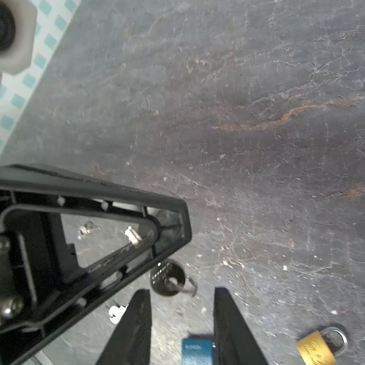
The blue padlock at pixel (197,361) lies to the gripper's right.
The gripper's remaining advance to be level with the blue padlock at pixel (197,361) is 3.3 inches.
